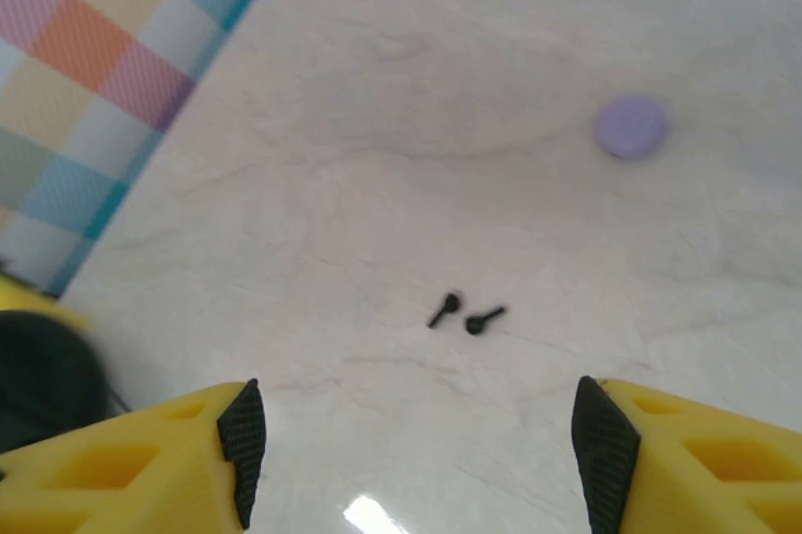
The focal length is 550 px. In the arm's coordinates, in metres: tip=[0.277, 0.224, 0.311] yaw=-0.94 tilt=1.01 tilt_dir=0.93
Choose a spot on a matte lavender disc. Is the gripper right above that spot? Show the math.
Matte lavender disc: at (627, 125)
Spot straight below the gripper: (627, 464)
Offset right in the image: about 0.045 m
Offset up in the image: about 0.231 m
Image right, in the arm's axes = (cos(yaw), sin(yaw)) = (cos(-0.94), sin(-0.94)) = (0.590, -0.808)
Image up, in the arm's axes = (-sin(yaw), cos(yaw)) = (0.808, 0.590)
Move = offset right * image right + offset up * image up = 0.045 * (0.590, -0.808) + 0.231 * (0.808, 0.590) = (0.213, 0.100) m
Target = tip + move = (0.277, 0.224) + (0.213, 0.100) = (0.490, 0.324) m
Length of the move = sqrt(0.213^2 + 0.100^2) = 0.235 m
Lined up (within 0.02 m)? 0.235 >= 0.02, so no
